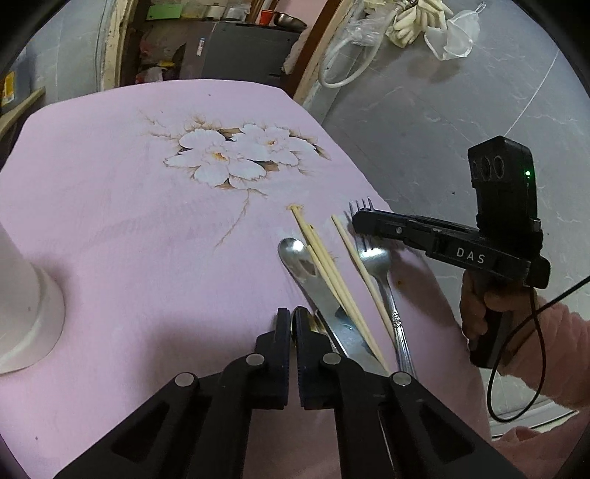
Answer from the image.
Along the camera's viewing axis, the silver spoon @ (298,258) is sixteen centimetres out.
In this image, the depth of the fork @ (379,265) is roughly eighteen centimetres.
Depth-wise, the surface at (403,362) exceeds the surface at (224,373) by seven centimetres.
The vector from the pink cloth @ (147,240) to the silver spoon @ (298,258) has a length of ten centimetres.
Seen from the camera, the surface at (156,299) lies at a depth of eleven centimetres.
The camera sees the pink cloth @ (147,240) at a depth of thirteen centimetres.
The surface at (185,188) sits sixteen centimetres from the camera.
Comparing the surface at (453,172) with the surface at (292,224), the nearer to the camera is the surface at (292,224).
